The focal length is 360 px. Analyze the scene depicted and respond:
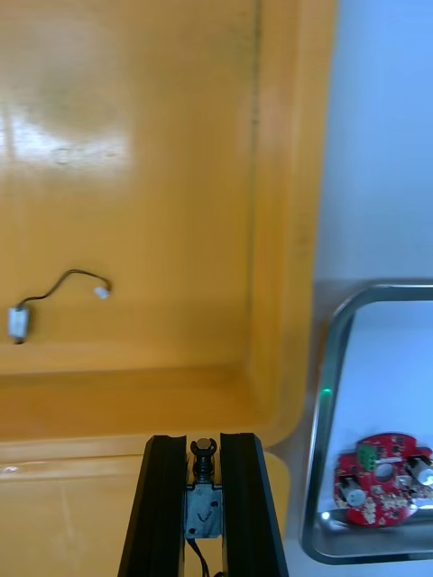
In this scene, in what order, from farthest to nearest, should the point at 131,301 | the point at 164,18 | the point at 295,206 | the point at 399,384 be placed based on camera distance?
the point at 399,384, the point at 131,301, the point at 164,18, the point at 295,206

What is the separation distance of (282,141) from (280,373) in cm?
12.6

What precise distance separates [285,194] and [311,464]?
0.24 metres

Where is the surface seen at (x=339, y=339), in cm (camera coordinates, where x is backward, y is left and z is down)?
(-27.0, -10.0, 4.5)

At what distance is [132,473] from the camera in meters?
0.22

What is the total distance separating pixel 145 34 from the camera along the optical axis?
0.21 m

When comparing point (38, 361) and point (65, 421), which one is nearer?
point (65, 421)

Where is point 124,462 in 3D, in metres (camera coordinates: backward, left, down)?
(-0.213, 0.050, 0.111)

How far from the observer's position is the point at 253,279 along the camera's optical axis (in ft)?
0.83

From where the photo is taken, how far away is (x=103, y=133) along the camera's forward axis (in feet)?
0.72

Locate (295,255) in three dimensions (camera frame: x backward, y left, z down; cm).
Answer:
(-18.2, -4.5, -1.2)

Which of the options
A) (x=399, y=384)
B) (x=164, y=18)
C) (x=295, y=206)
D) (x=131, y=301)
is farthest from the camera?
(x=399, y=384)

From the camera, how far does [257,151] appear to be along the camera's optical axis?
9.00 inches

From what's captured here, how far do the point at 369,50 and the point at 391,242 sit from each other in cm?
12.7

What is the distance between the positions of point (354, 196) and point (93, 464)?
242mm

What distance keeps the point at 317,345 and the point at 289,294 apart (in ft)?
0.35

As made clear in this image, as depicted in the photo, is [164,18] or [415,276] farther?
[415,276]

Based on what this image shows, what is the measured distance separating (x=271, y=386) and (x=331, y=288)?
0.09 m

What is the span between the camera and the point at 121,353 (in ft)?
0.86

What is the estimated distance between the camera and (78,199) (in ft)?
0.75

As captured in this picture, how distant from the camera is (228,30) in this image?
0.21m

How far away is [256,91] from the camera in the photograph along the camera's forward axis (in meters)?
0.22

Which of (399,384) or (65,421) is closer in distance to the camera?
(65,421)
